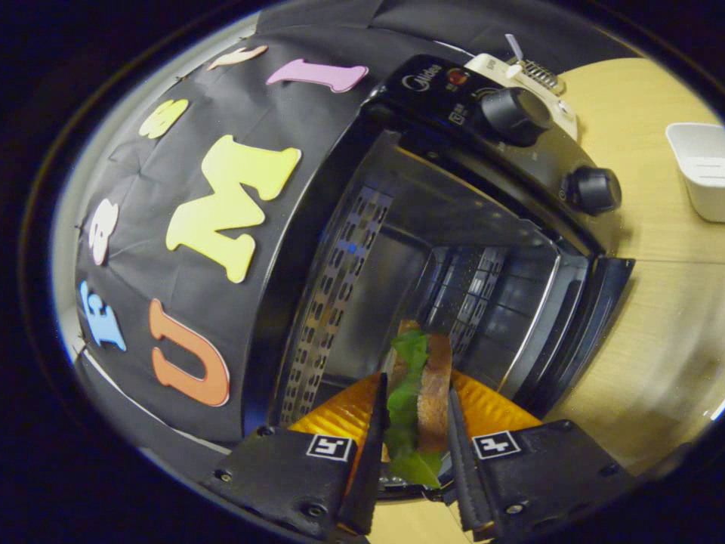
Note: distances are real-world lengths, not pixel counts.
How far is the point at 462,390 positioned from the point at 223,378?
624 millimetres

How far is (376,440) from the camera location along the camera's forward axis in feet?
0.23

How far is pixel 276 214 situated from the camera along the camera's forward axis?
0.47 metres

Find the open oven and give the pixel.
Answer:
(402, 249)

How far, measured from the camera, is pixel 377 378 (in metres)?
0.13

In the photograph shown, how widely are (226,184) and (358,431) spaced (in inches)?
23.17

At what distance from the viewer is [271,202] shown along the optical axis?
0.47 meters

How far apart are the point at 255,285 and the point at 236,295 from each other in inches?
2.25

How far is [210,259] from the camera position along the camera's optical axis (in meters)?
0.48

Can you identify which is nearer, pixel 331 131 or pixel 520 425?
pixel 520 425

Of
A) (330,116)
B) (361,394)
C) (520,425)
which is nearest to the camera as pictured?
(520,425)

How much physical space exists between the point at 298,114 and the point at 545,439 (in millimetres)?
676

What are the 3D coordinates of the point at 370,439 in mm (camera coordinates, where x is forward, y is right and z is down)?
(71, -1, 72)

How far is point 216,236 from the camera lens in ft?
1.57

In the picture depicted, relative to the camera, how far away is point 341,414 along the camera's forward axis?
3.63 inches

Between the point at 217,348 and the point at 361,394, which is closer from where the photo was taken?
the point at 361,394

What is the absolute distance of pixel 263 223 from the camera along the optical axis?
1.565 feet

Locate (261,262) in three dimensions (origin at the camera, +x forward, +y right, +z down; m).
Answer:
(0.484, -0.218, -0.024)
